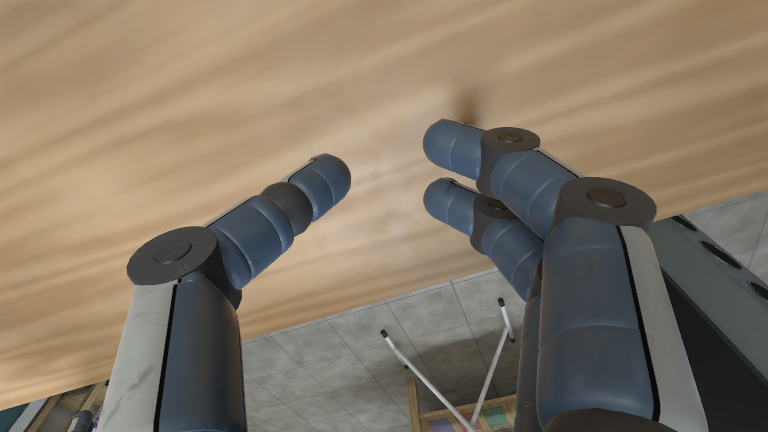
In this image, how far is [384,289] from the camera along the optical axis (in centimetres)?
30.6

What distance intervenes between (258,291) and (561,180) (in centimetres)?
28.0

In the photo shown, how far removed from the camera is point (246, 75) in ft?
0.639

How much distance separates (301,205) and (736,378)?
0.633m

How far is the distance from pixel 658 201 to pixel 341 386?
225.3 cm

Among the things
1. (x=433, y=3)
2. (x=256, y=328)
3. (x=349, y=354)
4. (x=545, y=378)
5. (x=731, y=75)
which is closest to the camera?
(x=545, y=378)

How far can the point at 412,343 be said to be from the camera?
1.918 meters

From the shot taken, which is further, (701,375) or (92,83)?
(701,375)

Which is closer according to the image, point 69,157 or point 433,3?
point 433,3

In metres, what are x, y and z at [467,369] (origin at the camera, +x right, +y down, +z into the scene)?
(0.509, 0.935, 2.102)

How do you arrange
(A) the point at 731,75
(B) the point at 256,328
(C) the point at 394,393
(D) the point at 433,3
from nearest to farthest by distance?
(D) the point at 433,3, (A) the point at 731,75, (B) the point at 256,328, (C) the point at 394,393

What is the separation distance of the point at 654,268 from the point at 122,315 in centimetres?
39.3

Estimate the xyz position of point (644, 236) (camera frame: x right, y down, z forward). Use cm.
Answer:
(4.7, 0.4, 6.3)

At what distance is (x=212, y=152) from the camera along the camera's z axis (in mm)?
222

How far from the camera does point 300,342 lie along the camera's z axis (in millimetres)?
1878

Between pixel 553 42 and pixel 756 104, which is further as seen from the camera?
pixel 756 104

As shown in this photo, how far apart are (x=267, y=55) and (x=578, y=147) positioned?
0.201 meters

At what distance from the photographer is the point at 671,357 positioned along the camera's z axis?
0.044 metres

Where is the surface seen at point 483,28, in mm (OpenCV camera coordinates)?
(53, -100, 185)

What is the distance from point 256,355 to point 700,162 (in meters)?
2.107

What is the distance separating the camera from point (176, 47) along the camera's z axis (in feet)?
0.607

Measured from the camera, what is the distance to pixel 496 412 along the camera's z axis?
1970 millimetres

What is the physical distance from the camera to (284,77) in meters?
0.196
